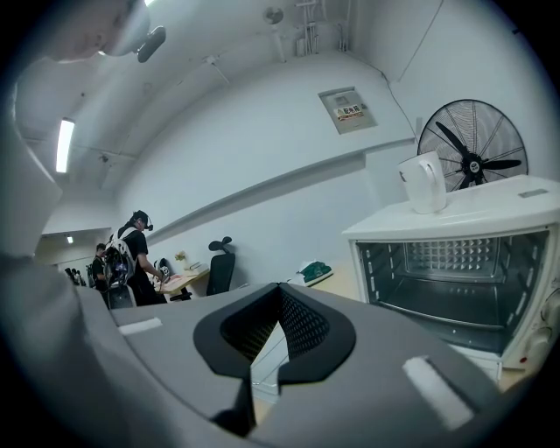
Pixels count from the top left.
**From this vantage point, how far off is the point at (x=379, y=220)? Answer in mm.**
241 mm

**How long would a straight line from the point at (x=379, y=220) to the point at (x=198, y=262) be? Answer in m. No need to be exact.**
1.95 m

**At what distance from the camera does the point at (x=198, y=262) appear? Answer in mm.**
1569 mm

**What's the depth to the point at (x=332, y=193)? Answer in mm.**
1213 mm

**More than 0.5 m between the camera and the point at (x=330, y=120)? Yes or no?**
yes

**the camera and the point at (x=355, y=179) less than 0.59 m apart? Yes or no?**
no

